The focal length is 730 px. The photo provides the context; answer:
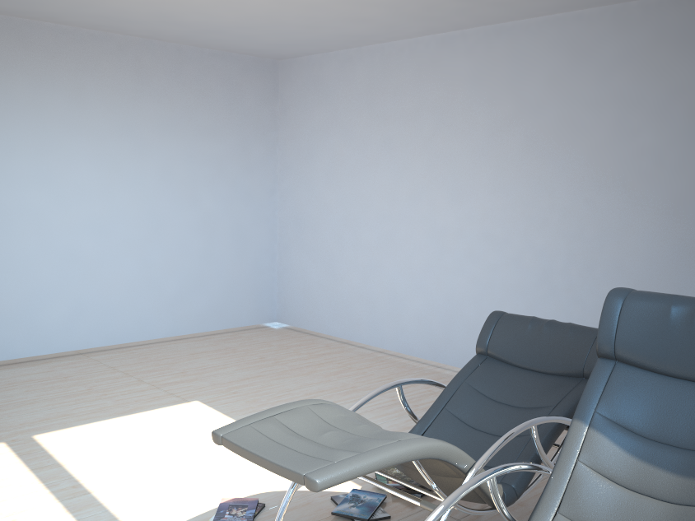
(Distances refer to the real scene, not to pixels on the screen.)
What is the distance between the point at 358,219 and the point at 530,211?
6.38ft

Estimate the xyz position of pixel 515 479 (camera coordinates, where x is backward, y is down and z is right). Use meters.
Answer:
(-3.14, 0.95, 0.72)

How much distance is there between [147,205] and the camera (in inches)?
278

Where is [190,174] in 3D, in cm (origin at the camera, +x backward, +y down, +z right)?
(-736, -87, -158)

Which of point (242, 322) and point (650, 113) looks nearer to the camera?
point (650, 113)

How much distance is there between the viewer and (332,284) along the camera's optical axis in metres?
7.59

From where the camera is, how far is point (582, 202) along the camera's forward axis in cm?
553

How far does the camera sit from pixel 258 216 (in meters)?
8.00

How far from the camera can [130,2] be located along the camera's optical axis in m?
5.48

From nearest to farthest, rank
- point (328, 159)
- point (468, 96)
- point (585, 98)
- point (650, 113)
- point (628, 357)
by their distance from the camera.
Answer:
point (628, 357), point (650, 113), point (585, 98), point (468, 96), point (328, 159)

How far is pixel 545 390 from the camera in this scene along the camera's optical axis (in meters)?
3.57

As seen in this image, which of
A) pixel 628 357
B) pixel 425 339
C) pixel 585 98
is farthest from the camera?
pixel 425 339

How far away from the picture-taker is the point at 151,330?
7211mm

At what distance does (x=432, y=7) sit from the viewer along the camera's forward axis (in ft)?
18.0

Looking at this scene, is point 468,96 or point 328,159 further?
point 328,159

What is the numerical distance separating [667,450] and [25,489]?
3115mm

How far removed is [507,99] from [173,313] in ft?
12.6

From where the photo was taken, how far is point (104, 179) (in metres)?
6.73

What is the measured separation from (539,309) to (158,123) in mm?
3963

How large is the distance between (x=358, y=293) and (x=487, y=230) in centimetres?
167

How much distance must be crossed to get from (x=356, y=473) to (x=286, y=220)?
5.79m

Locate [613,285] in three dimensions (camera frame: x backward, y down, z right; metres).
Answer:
(-5.38, 0.18, 1.95)

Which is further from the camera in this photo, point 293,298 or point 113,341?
point 293,298
